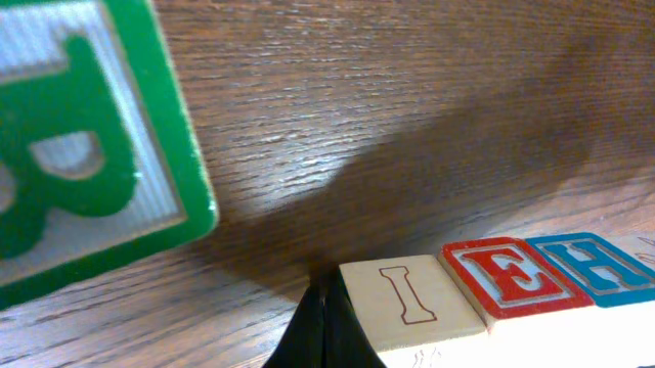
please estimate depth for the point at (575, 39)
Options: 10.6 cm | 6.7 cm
10.6 cm
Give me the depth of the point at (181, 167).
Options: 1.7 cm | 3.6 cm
3.6 cm
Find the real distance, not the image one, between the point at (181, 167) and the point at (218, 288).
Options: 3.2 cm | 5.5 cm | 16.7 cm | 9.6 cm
5.5 cm
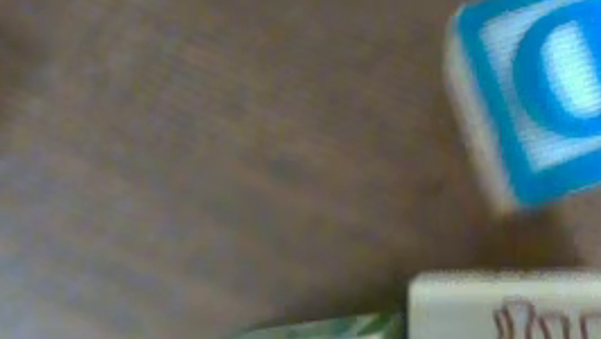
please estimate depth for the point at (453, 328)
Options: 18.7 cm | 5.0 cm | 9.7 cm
9.7 cm
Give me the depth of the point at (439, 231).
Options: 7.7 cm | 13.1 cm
13.1 cm
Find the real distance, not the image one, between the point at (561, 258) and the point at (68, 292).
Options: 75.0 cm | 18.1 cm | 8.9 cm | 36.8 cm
8.9 cm
